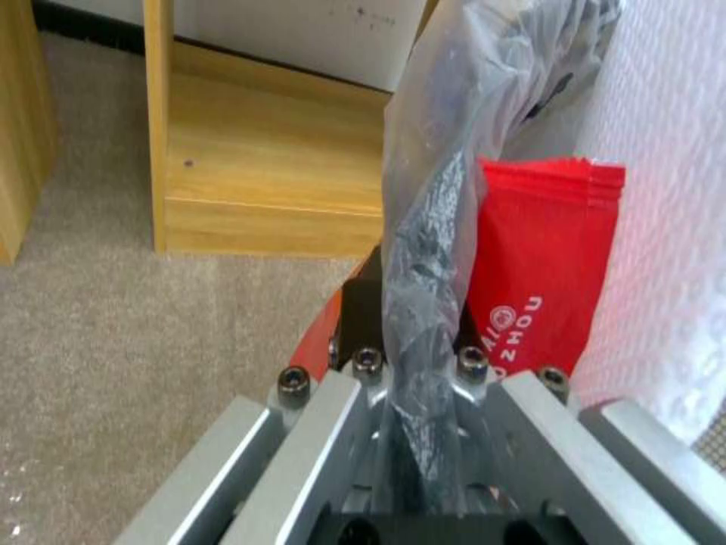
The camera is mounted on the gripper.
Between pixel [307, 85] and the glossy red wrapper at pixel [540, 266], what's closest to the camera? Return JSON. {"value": "glossy red wrapper at pixel [540, 266]"}
